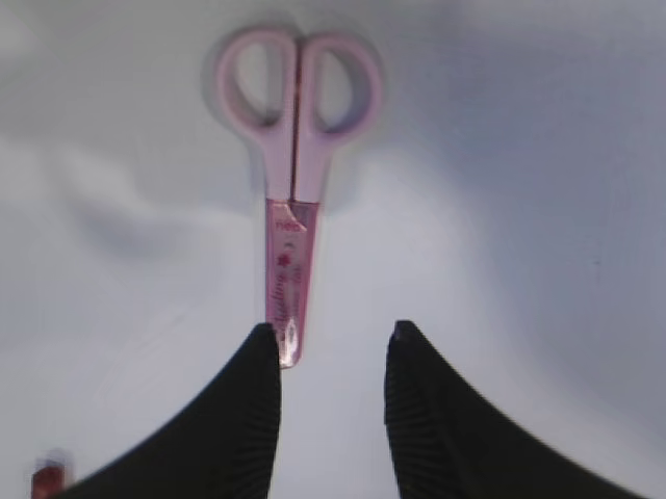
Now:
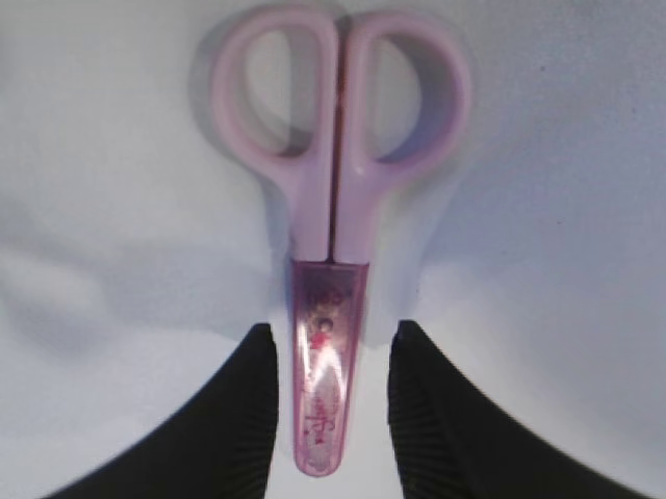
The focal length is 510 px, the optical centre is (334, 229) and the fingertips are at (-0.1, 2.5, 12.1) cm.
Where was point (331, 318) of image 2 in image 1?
[292, 242]
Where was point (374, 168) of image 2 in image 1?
[320, 136]
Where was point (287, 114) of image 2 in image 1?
[265, 99]
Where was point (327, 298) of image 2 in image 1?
[289, 227]
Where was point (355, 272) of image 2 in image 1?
[309, 208]
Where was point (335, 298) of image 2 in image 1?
[295, 227]
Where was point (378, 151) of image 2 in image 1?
[324, 125]
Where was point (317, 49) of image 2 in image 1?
[283, 56]
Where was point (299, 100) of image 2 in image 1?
[272, 90]
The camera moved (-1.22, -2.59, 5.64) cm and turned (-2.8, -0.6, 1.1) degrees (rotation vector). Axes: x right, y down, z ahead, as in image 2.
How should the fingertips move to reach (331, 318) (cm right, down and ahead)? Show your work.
In image 1: (292, 242)
Lens distortion: small
With the camera's turn undone = (292, 242) rotated by (2.8, 0.6, -1.1) degrees = (297, 218)
Shift in y = 218 - 318 = -100 px
Pixels from centre = 218 - 229 = -11 px
Depth = (focal length * move down - pixels from centre * move ahead) / shift = (510 * (-2.59) - (-11) * 5.64) / (-100) = (-1320.9 - (-62.04)) / (-100) = -1258.86 / (-100) = 12.6 cm
Right of the camera = (x - centre x) * depth / focal length = (331 - 334) * 12.6 / 510 = -0.1 cm
Down from the camera = (y - centre y) * depth / focal length = (318 - 229) * 12.6 / 510 = 2.2 cm
From the fingertips = (right, down, depth) - fingertips = (-0.1, 2.2, 12.6) - (-0.1, 2.5, 12.1) = (0.0, -0.3, 0.5) cm
Between the fingers? maybe
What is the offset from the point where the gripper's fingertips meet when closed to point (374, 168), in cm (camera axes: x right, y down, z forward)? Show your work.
In image 1: (320, 136)
Lens distortion: small
With the camera's turn undone = (320, 136) rotated by (2.8, 0.6, -1.1) degrees = (323, 110)
Shift in y = 110 - 168 = -58 px
Pixels from centre = 110 - 229 = -119 px
Depth = (focal length * move down - pixels from centre * move ahead) / shift = (510 * (-2.59) - (-119) * 5.64) / (-58) = (-1320.9 - (-671.16)) / (-58) = -649.74 / (-58) = 11.2 cm
Right of the camera = (x - centre x) * depth / focal length = (374 - 334) * 11.2 / 510 = 0.9 cm
Down from the camera = (y - centre y) * depth / focal length = (168 - 229) * 11.2 / 510 = -1.3 cm
From the fingertips = (right, down, depth) - fingertips = (0.9, -1.3, 11.2) - (-0.1, 2.5, 12.1) = (1.0, -3.8, -0.9) cm
Between the fingers? no
